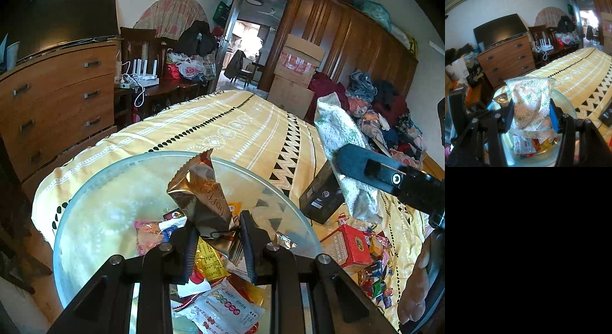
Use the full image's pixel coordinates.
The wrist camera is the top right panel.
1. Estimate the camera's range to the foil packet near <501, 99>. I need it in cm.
19.2
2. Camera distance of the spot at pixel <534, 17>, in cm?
121.4
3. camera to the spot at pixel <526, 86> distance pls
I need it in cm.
11.3
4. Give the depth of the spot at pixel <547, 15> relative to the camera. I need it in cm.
126.8
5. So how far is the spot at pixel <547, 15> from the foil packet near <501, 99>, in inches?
78.9
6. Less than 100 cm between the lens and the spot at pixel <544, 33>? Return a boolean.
False
